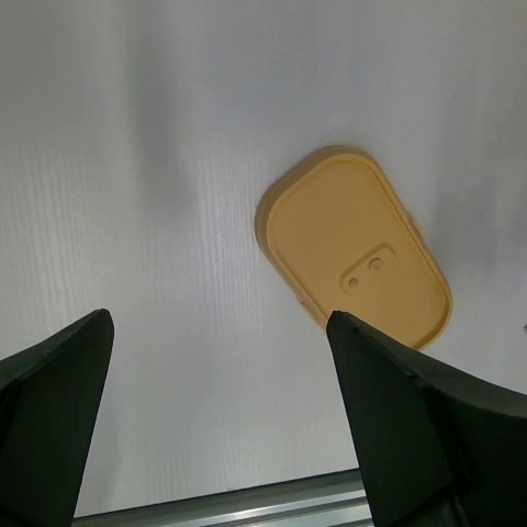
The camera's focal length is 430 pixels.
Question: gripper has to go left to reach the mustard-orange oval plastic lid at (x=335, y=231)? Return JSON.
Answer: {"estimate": false}

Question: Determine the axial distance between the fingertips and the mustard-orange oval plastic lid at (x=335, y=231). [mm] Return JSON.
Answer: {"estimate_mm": 136}

